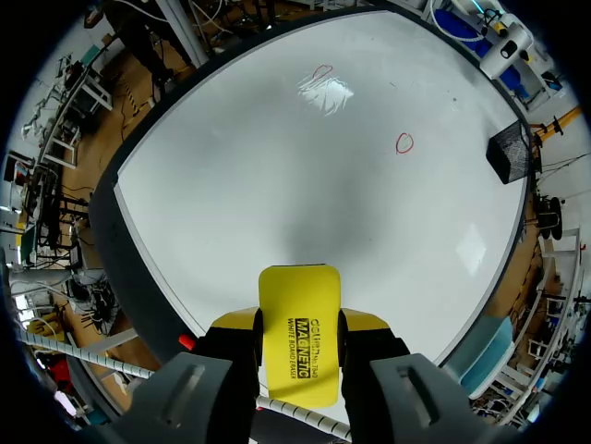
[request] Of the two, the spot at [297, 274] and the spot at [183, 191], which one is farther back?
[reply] the spot at [183, 191]
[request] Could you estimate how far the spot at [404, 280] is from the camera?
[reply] around 19.3 cm
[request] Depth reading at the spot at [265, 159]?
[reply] around 21.3 cm
